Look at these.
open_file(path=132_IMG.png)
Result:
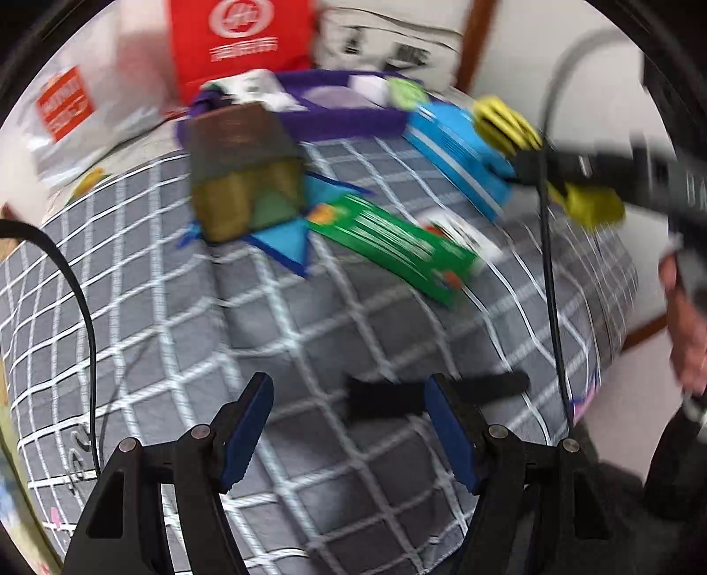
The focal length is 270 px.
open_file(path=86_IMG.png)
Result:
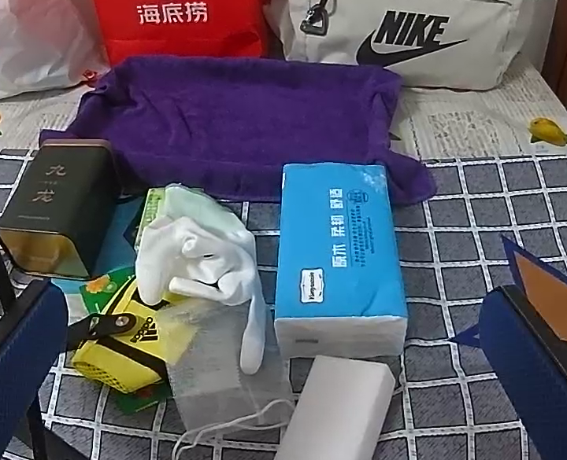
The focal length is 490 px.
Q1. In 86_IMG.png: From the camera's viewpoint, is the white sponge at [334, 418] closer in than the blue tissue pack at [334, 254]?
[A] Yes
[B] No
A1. [A] Yes

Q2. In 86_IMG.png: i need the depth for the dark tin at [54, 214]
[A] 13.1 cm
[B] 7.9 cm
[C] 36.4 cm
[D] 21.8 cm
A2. [C] 36.4 cm

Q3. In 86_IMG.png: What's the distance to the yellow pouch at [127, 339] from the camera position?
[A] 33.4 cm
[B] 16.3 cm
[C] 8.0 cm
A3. [A] 33.4 cm

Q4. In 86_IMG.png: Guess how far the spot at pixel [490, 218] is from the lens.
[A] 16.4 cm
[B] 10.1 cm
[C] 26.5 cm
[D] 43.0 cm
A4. [D] 43.0 cm

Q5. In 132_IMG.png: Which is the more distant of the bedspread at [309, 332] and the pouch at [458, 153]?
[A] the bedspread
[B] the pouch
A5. [B] the pouch

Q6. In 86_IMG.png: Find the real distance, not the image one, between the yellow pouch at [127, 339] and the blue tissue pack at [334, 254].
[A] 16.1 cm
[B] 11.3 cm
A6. [A] 16.1 cm

